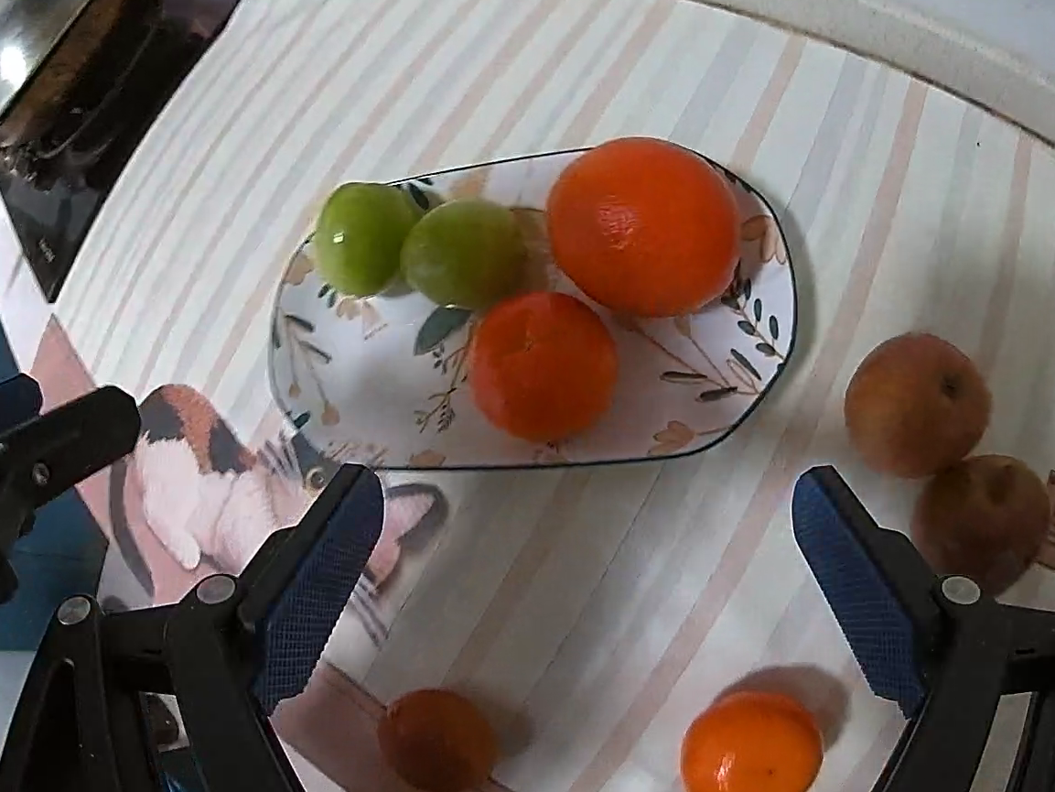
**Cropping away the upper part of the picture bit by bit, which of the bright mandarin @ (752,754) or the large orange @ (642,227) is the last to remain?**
the bright mandarin

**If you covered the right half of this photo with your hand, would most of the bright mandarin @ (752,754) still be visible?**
no

